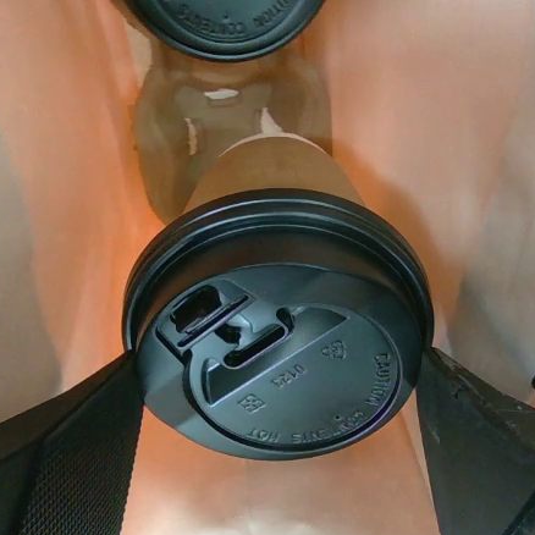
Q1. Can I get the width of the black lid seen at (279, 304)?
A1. 8.1 centimeters

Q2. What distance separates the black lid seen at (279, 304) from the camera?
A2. 12.6 centimeters

